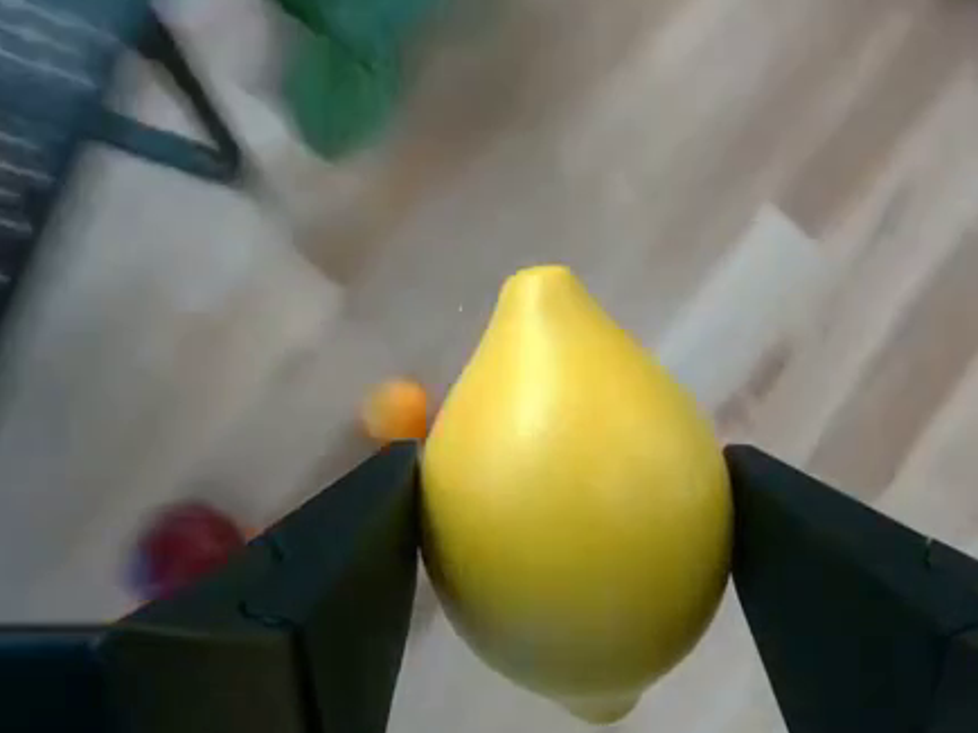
<question>Robot, is the orange ball located at (395, 404) under 300 millimetres from your finger tips? Return a boolean.</question>
<answer>True</answer>
<question>Robot, is the smooth yellow plastic lemon located at (575, 477) under 10 millimetres from your finger tips? Return a boolean.</question>
<answer>False</answer>
<question>Robot, is the dark red fruit located at (190, 540) under 500 millimetres from your finger tips? Return a boolean.</question>
<answer>True</answer>
